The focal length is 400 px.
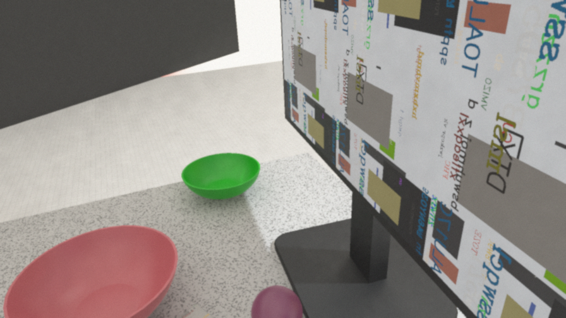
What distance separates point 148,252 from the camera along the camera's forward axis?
1.754 feet

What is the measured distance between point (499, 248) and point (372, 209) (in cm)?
17.7

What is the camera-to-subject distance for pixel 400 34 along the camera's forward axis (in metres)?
0.320

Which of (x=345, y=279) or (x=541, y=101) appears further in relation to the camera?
(x=345, y=279)

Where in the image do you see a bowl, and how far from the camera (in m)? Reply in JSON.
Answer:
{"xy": [221, 175], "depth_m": 0.771}

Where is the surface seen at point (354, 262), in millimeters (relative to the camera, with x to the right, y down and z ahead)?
(95, 139, 528)

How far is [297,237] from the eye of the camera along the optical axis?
58.2cm

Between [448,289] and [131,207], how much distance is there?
54.9 cm

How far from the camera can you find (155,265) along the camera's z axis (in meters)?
0.522

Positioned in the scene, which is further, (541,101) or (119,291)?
(119,291)

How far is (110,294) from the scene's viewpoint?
503 millimetres

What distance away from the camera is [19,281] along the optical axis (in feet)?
1.504

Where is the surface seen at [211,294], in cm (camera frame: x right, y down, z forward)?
(-9.1, 17.2, 50.2)

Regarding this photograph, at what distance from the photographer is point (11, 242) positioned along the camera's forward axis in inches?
24.35

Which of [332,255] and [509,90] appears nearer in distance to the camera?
[509,90]

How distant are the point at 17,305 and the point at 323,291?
1.141 feet

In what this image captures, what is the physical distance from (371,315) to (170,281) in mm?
231

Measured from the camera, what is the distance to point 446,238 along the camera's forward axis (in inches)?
12.07
